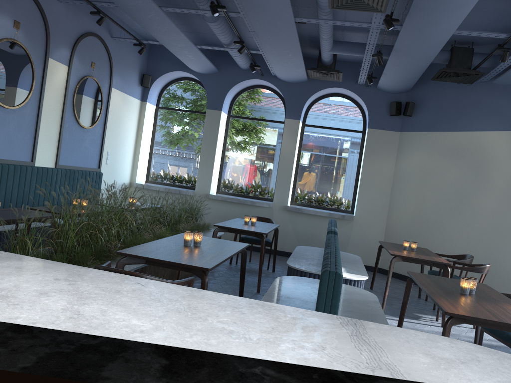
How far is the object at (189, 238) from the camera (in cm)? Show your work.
Opposite edges: (189, 231), (187, 246)
Physical size ~ 13.4 cm
Apparent size = sqrt((189 - 187)**2 + (246 - 231)**2) = 15 px
Focal length ~ 440 px
Distance = focal length * physical size / apparent size = 440 * 13.4 / 15 = 393.1 cm
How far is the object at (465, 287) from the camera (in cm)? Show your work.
Opposite edges: (466, 277), (466, 294)
Physical size ~ 13.4 cm
Apparent size = 294 - 277 = 17 px
Distance = focal length * physical size / apparent size = 440 * 13.4 / 17 = 346.8 cm
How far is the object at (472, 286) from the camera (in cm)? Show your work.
Opposite edges: (472, 277), (473, 294)
Physical size ~ 13.8 cm
Apparent size = sqrt((473 - 472)**2 + (294 - 277)**2) = 17 px
Distance = focal length * physical size / apparent size = 440 * 13.8 / 17 = 357.2 cm
